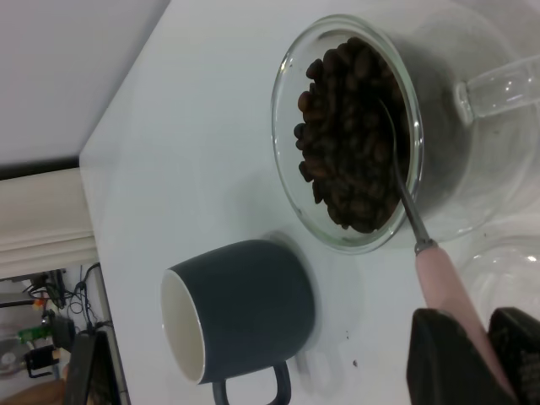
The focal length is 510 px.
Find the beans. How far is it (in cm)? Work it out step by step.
Pixel: (346, 143)
Endpoints: (338, 46), (365, 233)
Apparent size = √((365 − 338)² + (233 − 46)²) = 189 px
True size ≈ 7.2 cm
Distance = focal length × true size / apparent size = 510 × 7.2 / 189 = 19.4 cm
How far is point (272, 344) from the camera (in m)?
0.34
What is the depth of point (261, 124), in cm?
38.1
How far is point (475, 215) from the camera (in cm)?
24.0
